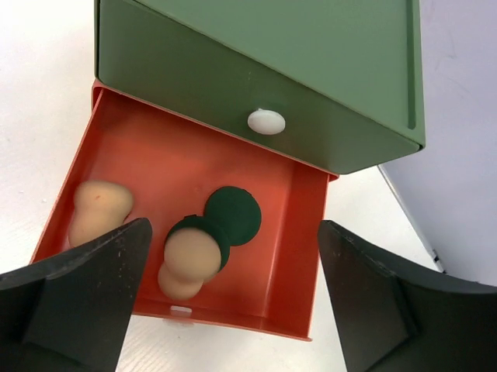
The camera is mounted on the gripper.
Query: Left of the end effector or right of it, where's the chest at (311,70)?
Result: Right, as far as I can tell.
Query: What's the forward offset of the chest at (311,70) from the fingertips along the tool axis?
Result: Still 2.2in.
